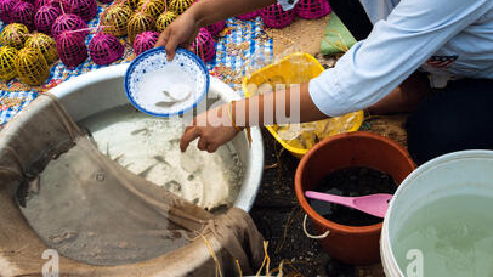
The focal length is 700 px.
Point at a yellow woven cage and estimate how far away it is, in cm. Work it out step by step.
Position in the image: (32, 67)
Endpoints: (22, 49), (40, 84)
Apparent size = sqrt((40 - 22)^2 + (84 - 49)^2) = 39 px
Physical size: about 10.5 cm
Distance = focal length * physical size / apparent size = 700 * 10.5 / 39 = 188.5 cm
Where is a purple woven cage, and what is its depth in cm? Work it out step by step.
Position in the image: (313, 6)
Endpoints: (295, 13), (328, 1)
Apparent size = sqrt((328 - 295)^2 + (13 - 1)^2) = 35 px
Physical size: about 9.6 cm
Distance = focal length * physical size / apparent size = 700 * 9.6 / 35 = 192.0 cm
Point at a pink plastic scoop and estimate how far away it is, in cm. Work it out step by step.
Position in the image: (357, 202)
Endpoints: (305, 194), (387, 205)
Apparent size = sqrt((387 - 305)^2 + (205 - 194)^2) = 83 px
Physical size: about 16.7 cm
Distance = focal length * physical size / apparent size = 700 * 16.7 / 83 = 140.8 cm
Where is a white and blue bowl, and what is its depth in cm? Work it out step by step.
Position in the image: (158, 64)
Endpoints: (124, 84), (209, 77)
Apparent size = sqrt((209 - 124)^2 + (84 - 77)^2) = 85 px
Physical size: about 18.8 cm
Distance = focal length * physical size / apparent size = 700 * 18.8 / 85 = 154.8 cm
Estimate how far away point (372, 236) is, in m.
1.34
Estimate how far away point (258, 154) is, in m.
1.45
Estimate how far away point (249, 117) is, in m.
1.30
